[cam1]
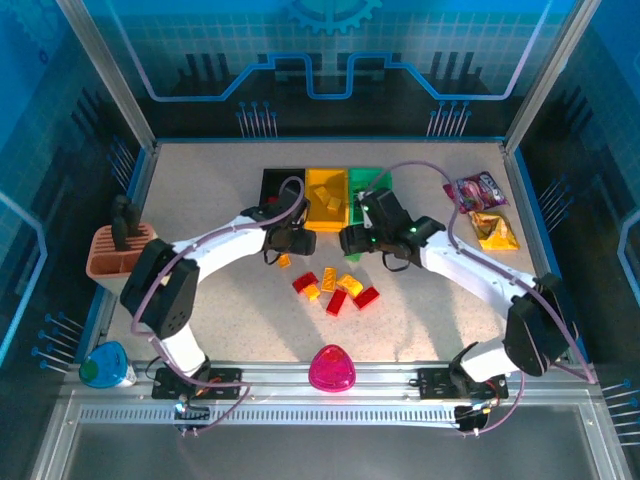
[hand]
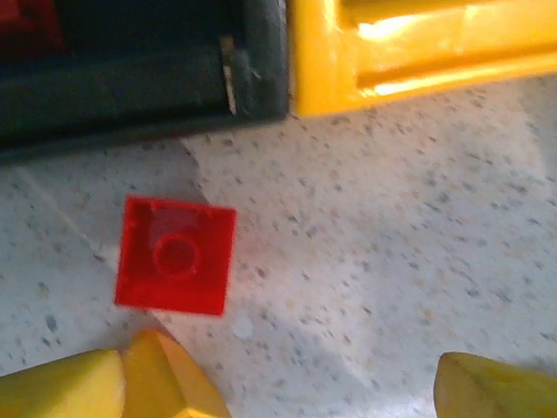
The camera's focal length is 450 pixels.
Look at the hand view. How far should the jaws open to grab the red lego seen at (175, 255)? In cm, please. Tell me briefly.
Roughly 3.1 centimeters.
